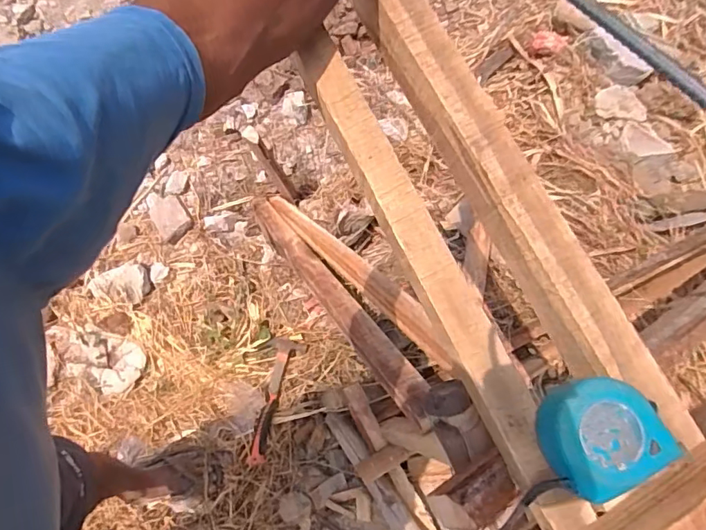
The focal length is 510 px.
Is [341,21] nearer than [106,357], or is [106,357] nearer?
[106,357]

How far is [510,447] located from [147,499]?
1.097 m

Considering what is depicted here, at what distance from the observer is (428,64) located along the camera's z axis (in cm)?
46.2

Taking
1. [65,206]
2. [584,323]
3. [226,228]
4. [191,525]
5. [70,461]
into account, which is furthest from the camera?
[226,228]

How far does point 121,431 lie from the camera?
123.6 centimetres

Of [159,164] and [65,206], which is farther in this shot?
[159,164]

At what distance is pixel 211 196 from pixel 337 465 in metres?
0.864

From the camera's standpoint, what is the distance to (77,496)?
2.226 feet

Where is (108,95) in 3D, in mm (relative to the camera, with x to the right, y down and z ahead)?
(-120, -83, 239)

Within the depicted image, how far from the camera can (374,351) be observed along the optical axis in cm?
103.2

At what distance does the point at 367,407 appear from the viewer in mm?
1231

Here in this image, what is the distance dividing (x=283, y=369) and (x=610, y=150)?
43.37 inches

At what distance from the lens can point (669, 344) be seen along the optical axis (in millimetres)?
587

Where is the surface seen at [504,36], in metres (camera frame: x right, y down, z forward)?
(0.479, -0.731, 1.698)

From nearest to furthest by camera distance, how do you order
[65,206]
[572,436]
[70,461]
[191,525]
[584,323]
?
1. [65,206]
2. [572,436]
3. [584,323]
4. [70,461]
5. [191,525]

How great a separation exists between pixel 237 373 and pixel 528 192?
1.035m

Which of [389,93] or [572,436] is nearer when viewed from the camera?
[572,436]

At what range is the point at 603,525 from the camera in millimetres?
371

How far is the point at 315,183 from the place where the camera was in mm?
1576

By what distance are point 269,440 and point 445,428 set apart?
2.790ft

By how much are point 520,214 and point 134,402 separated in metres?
1.168

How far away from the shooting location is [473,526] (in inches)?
15.95

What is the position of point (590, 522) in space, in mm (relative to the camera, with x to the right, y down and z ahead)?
(169, 185, 378)
